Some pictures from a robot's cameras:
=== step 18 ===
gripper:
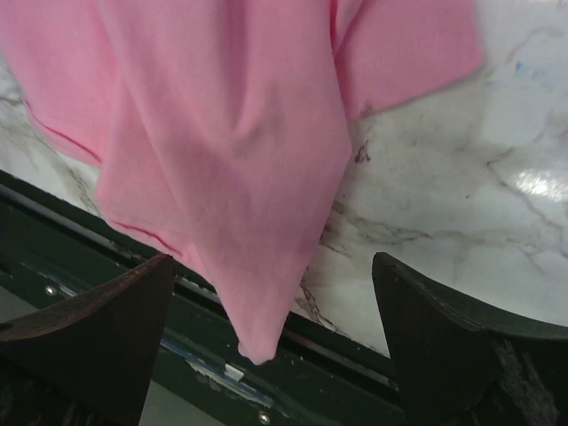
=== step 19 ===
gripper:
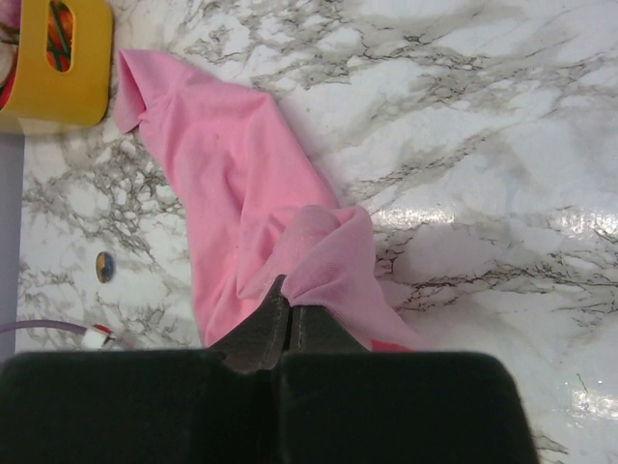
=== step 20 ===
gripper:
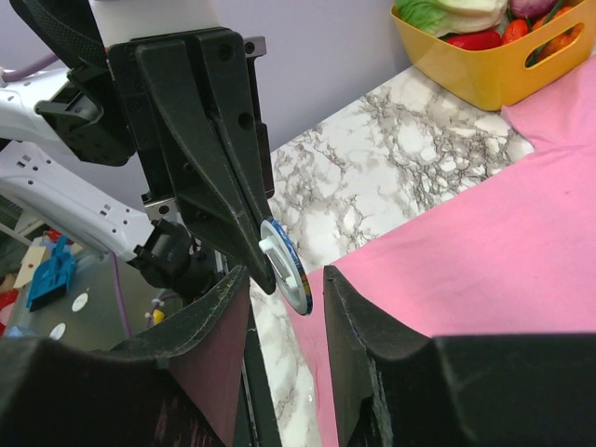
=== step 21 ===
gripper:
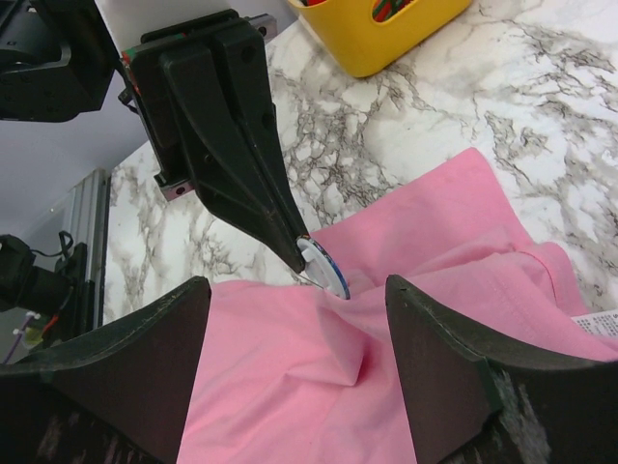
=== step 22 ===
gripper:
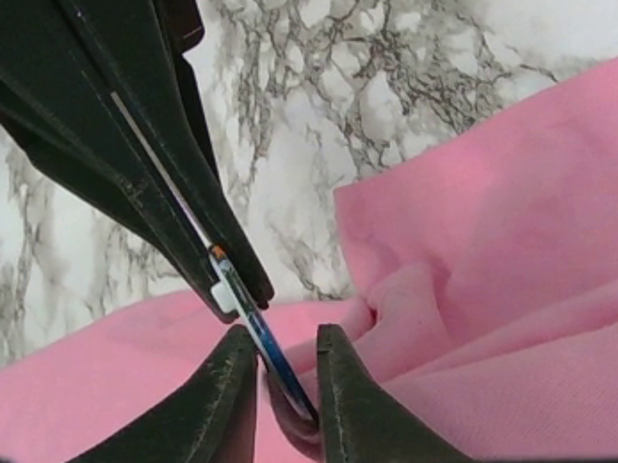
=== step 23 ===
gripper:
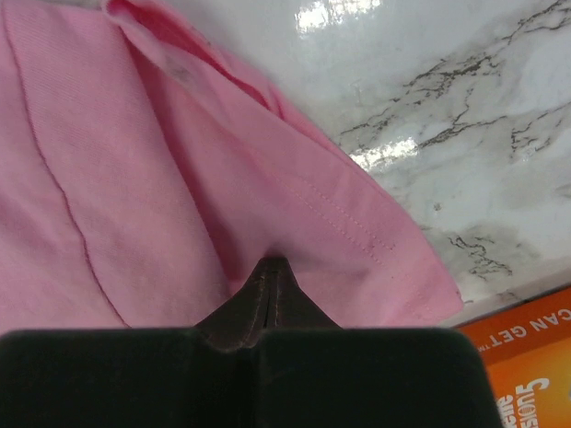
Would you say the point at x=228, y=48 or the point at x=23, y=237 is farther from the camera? The point at x=23, y=237.
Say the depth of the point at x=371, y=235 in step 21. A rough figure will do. 36 cm.
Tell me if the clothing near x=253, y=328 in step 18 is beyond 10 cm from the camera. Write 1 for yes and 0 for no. 1
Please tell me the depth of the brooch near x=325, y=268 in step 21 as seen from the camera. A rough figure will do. 19 cm.
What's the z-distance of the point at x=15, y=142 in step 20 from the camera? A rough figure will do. 43 cm.
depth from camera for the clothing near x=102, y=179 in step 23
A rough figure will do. 12 cm.
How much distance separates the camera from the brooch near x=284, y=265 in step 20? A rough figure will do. 15 cm.
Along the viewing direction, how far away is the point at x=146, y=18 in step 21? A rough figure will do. 16 cm.
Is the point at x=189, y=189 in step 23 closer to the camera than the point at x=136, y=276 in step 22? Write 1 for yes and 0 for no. 1
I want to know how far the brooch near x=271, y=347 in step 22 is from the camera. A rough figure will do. 14 cm.
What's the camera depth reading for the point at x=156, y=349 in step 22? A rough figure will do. 39 cm.
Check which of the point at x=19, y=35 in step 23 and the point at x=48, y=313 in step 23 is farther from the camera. The point at x=48, y=313 in step 23.
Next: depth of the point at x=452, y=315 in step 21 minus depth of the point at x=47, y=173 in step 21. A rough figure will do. -64 cm.
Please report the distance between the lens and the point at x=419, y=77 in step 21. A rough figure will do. 43 cm.
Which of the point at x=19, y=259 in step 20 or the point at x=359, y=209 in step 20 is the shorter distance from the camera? The point at x=359, y=209 in step 20.
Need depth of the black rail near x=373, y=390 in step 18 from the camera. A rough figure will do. 22 cm.
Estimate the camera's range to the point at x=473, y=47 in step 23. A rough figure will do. 12 cm.
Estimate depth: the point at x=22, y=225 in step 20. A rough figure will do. 226 cm.
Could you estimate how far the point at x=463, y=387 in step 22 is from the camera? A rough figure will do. 16 cm.
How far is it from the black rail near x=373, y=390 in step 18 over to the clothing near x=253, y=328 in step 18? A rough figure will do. 9 cm.
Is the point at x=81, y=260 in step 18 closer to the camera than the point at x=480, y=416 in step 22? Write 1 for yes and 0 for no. 0
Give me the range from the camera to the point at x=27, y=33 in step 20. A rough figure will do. 55 cm.
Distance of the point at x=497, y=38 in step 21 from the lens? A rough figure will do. 40 cm.
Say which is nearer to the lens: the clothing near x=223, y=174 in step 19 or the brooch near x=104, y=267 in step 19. The clothing.
